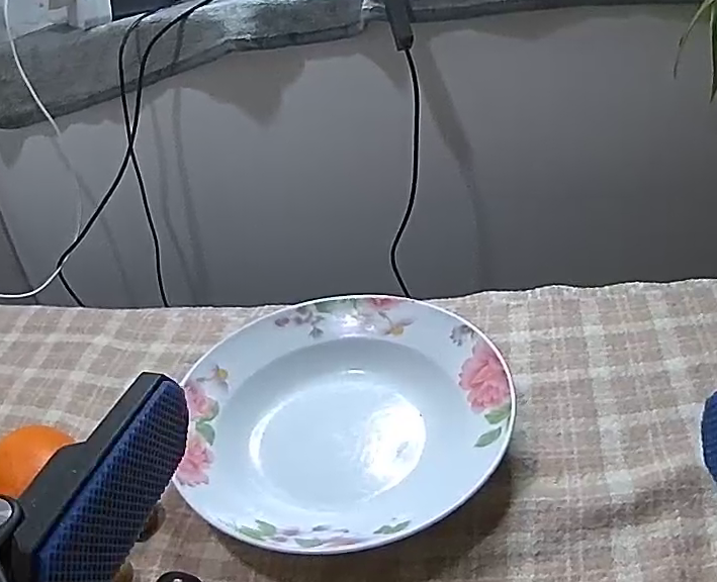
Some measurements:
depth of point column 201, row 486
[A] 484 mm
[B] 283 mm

B

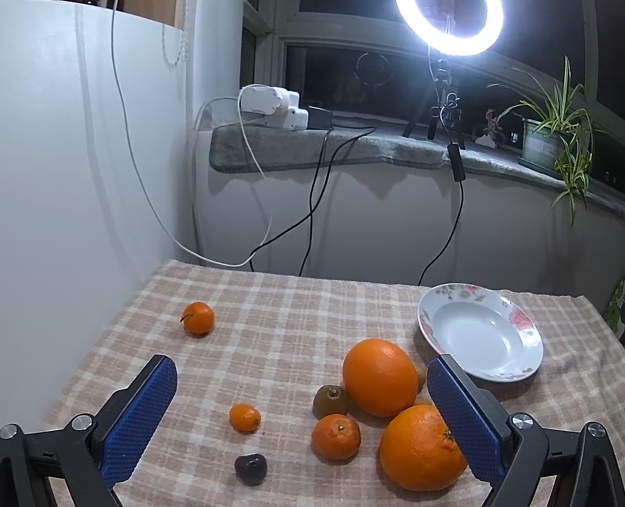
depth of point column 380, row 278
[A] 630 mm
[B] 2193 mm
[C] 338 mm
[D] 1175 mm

A

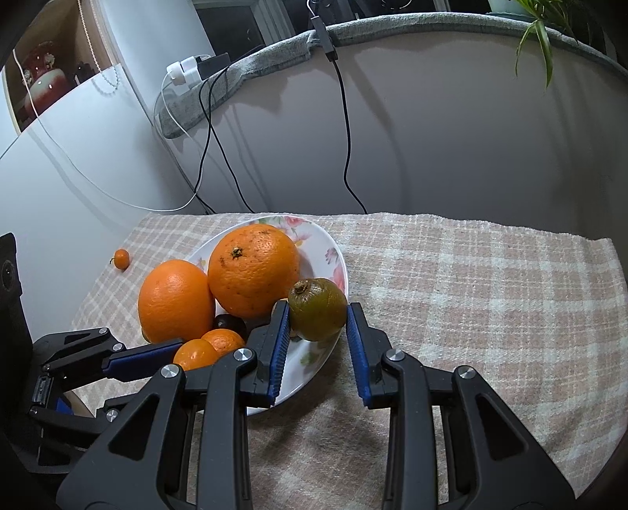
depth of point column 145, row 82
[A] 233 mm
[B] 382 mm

B

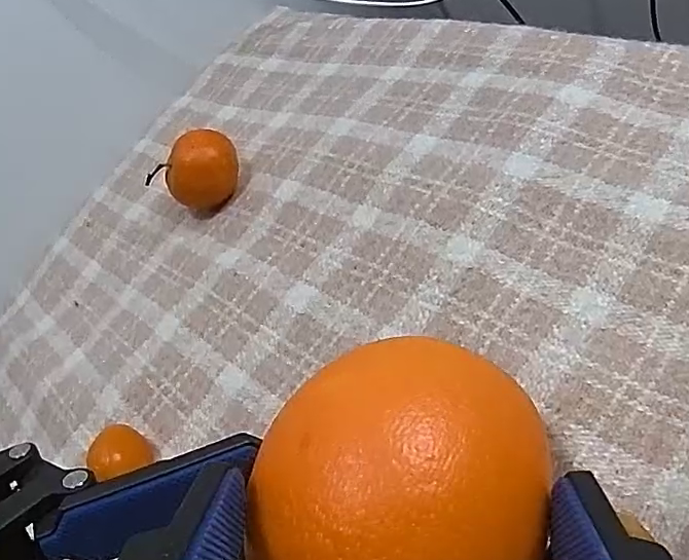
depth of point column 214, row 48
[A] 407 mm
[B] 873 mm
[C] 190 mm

A

